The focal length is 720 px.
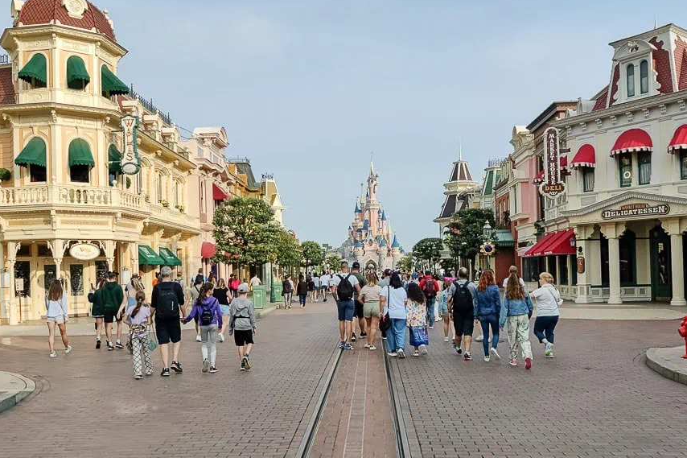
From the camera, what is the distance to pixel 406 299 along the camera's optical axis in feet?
47.3

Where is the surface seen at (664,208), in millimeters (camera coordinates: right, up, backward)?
(12163, 792, -27134)

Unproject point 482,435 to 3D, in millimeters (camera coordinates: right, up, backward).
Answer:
(1450, -2151, -7500)

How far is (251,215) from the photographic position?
35.6 m

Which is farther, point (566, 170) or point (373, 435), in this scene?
point (566, 170)

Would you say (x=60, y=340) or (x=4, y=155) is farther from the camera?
(x=4, y=155)

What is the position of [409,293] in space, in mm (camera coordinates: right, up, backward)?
(1340, -1299, -14521)

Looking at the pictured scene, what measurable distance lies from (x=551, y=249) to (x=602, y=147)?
5.18m

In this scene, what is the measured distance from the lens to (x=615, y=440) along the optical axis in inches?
282

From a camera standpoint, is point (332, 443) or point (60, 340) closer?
point (332, 443)

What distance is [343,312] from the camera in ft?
51.6

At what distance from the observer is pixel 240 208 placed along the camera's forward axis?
3554cm

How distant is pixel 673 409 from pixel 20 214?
22.8 m

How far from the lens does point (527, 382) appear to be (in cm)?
1080

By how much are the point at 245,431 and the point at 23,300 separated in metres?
21.5

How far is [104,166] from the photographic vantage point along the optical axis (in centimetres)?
2638

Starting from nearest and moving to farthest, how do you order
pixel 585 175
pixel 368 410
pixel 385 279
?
1. pixel 368 410
2. pixel 385 279
3. pixel 585 175

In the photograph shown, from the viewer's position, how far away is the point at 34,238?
82.6ft

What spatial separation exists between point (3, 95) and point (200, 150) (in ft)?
47.1

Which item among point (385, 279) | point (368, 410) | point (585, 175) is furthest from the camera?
point (585, 175)

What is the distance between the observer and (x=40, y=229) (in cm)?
2524

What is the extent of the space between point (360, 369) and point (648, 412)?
5402mm

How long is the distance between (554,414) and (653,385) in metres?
2.86
